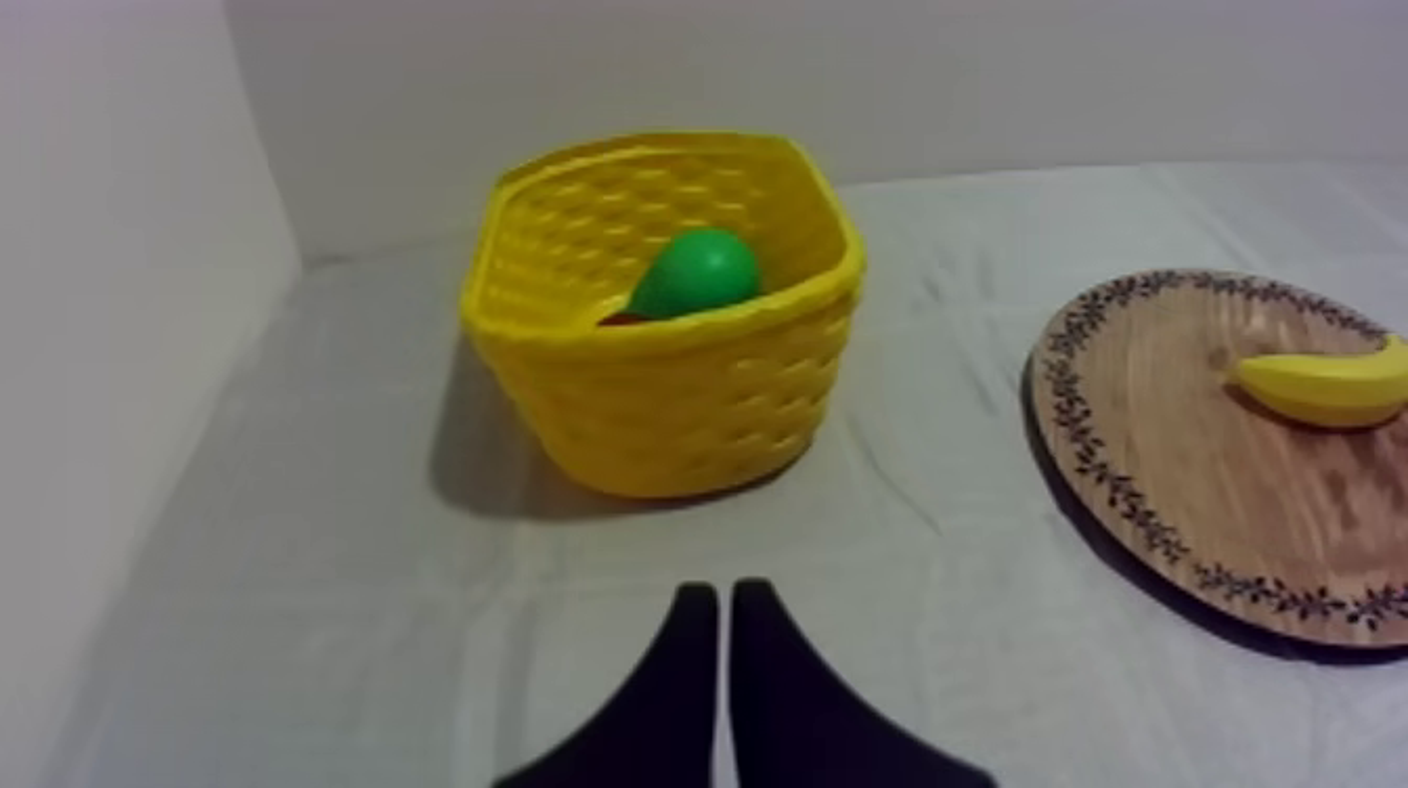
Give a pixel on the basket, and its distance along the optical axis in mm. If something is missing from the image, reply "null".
671,386, 326 mm
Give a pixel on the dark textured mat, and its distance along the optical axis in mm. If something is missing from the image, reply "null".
null
